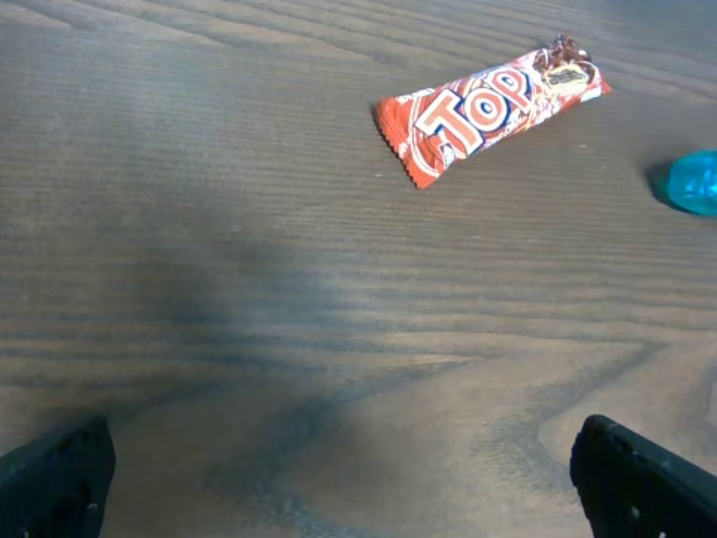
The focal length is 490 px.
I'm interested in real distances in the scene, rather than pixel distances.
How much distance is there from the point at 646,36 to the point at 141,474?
46.2cm

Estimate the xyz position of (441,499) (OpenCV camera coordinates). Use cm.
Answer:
(3.1, 8.8, 18.5)

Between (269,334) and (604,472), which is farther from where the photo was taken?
(269,334)

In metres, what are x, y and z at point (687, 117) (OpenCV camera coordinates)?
(0.238, -0.110, 0.358)

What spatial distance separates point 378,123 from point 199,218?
0.371 feet

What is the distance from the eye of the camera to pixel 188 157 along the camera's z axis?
219mm

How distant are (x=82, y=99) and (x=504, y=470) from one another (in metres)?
0.245

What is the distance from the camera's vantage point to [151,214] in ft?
0.661

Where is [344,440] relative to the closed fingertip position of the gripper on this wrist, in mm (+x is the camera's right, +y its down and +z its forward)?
(-1, 31, 89)

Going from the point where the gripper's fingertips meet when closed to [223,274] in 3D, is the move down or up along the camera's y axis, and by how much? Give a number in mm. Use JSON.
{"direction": "up", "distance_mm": 32}

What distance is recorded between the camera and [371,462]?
0.183m

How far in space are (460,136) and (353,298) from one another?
10.8cm

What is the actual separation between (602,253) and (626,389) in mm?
75

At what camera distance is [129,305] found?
0.182 metres

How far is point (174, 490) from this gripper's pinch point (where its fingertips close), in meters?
0.095

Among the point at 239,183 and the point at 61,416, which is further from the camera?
the point at 239,183

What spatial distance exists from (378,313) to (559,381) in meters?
0.090

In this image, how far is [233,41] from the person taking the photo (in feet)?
0.855

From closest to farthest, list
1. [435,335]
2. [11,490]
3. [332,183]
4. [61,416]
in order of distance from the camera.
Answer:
1. [11,490]
2. [61,416]
3. [435,335]
4. [332,183]

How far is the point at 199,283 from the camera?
0.194 metres

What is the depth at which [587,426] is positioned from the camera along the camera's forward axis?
0.093 meters

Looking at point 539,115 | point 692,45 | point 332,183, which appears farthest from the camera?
point 692,45

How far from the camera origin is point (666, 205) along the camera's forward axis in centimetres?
30.5

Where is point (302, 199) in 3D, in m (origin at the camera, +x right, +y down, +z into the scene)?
(-0.027, -0.033, 0.227)

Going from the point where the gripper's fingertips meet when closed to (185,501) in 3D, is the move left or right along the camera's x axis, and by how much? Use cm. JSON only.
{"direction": "left", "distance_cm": 5.3}

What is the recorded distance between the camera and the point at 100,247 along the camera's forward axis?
0.189 meters
